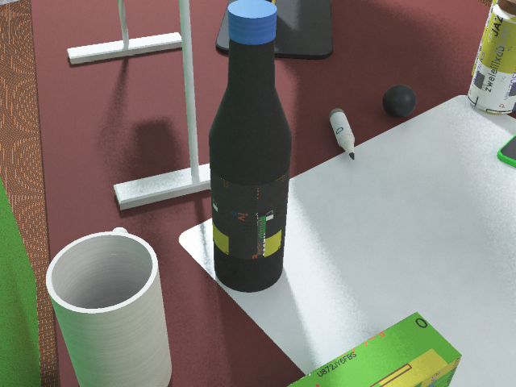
### Estimate, in the real 3D scene, the distance from point (440, 215) to the marker seen at (343, 131).
5.7 inches

### How far from the camera would you say the mug seen at (118, 330) is?
13.0 inches

### The ball seen at (399, 101) further away than point (120, 293)?
yes

### How far is point (58, 27) from where the picture was taken?
34.0 inches

### Need depth of the bottle seen at (250, 156) from the camera.
15.1 inches

### How far away does the marker seen at (343, 131) sit from the point where this was shot?
24.7 inches

